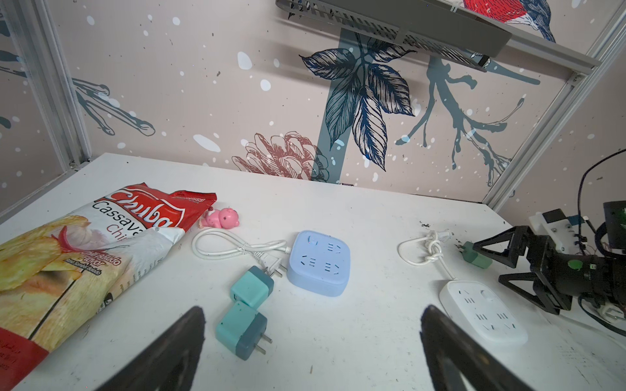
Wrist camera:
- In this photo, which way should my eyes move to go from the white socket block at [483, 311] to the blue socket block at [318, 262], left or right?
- left
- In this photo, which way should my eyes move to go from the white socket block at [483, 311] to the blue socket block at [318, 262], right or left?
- left
